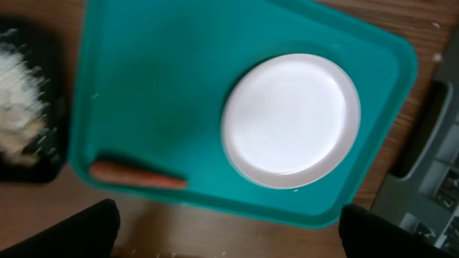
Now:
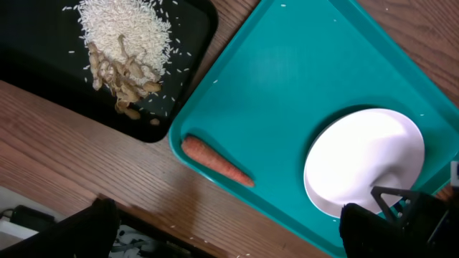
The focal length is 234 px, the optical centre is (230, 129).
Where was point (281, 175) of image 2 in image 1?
[214, 164]
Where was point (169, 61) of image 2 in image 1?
[41, 91]
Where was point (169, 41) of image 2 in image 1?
[29, 71]
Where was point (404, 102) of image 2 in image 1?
[310, 39]
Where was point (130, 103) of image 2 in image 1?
[24, 148]
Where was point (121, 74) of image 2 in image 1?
out of view
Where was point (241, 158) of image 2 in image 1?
[163, 161]
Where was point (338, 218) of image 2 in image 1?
[299, 187]
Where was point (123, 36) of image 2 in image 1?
out of view
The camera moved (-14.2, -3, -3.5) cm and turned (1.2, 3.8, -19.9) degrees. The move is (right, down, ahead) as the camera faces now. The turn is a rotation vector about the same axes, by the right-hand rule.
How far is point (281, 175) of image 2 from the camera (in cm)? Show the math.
Same point in image 1: (214, 164)
Lens distortion: small
Without the rotation = (214, 164) rotated by (-1.2, -3.8, 19.9) degrees = (187, 159)
Disparity in x = 187 - 281 = -94 px
Pixels from centre = 187 - 230 = -43 px
Depth = (focal length * move right - pixels from centre * move ahead) / disparity = (234 * (-14.2) - (-43) * (-3.5)) / (-94) = (-3322.8 - 150.5) / (-94) = -3473.3 / (-94) = 37.0 cm
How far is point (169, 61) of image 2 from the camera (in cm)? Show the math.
Same point in image 1: (41, 91)
Lens distortion: small
Without the rotation = (41, 91) rotated by (-1.2, -3.8, 19.9) degrees = (41, 26)
Disparity in x = 41 - 169 = -128 px
Pixels from centre = 41 - 230 = -189 px
Depth = (focal length * move right - pixels from centre * move ahead) / disparity = (234 * (-14.2) - (-189) * (-3.5)) / (-128) = (-3322.8 - 661.5) / (-128) = -3984.3 / (-128) = 31.1 cm
